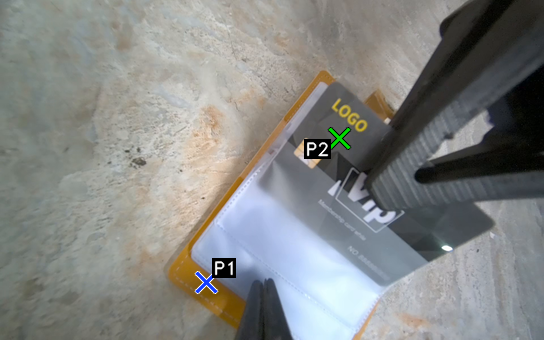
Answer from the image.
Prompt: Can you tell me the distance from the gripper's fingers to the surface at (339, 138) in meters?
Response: 0.076 m.

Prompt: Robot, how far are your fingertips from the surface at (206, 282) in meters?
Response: 0.027 m.

